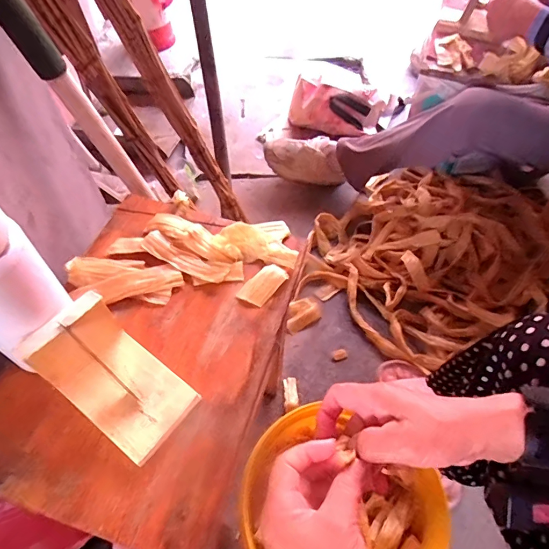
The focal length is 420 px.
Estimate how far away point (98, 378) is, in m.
0.33
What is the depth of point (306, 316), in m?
0.89
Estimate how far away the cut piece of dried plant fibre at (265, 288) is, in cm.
46.5
